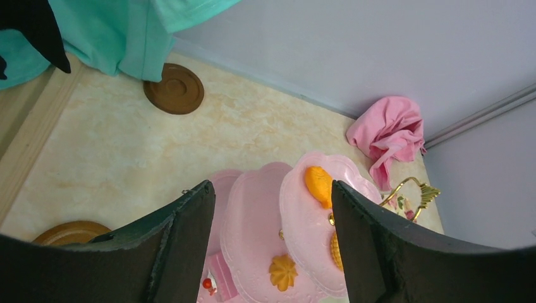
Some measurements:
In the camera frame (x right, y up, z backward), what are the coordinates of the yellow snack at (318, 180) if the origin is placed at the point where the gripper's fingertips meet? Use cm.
(4.9, -1.1, -14.2)
